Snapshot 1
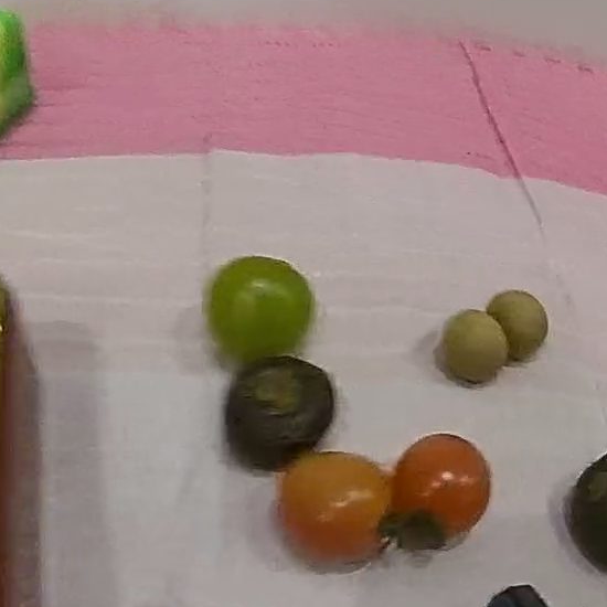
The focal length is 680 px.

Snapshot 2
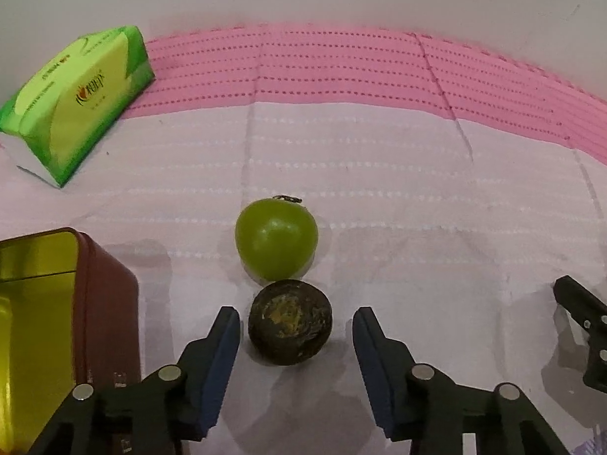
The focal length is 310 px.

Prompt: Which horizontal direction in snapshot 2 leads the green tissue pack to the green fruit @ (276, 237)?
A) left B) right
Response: B

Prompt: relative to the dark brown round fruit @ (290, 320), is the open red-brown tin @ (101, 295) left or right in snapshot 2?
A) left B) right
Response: A

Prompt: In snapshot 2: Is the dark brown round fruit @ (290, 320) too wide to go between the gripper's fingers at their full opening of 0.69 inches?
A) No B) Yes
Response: B

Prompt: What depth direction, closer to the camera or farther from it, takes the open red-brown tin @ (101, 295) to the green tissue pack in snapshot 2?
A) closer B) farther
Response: B

